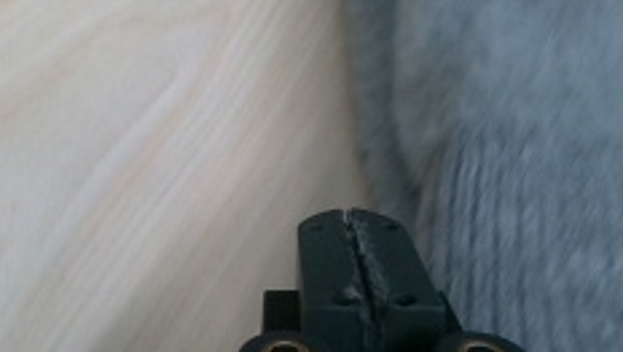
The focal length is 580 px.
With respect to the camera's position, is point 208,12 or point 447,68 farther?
point 208,12

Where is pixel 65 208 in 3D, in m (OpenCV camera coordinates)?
(-0.066, 0.009, 0.155)

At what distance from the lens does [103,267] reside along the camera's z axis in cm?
15.0

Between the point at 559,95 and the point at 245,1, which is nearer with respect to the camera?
the point at 559,95

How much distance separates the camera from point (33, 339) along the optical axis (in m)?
0.14

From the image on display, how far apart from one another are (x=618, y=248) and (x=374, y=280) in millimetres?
45

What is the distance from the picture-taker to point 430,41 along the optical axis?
0.13 metres

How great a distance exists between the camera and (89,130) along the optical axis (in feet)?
0.55

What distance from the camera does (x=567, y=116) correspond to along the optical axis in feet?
0.40

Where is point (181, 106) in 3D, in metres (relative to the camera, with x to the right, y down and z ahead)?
(-0.040, -0.021, 0.178)

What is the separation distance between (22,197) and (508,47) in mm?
127

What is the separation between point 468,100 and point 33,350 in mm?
116

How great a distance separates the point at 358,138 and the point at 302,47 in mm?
38

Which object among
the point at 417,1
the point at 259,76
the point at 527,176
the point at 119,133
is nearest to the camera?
the point at 527,176

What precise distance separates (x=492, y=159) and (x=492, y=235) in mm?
17

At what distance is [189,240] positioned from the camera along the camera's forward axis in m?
0.16

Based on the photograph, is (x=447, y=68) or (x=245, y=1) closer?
(x=447, y=68)

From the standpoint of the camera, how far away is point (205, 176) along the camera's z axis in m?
0.17

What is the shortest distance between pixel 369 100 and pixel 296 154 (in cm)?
2.9

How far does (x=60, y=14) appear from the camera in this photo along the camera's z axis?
182mm

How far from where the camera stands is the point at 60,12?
0.599 feet

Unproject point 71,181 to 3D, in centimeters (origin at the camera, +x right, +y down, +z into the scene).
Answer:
(-6.6, 0.2, 15.9)

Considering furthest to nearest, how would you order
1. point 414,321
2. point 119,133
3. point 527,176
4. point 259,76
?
point 259,76, point 119,133, point 527,176, point 414,321
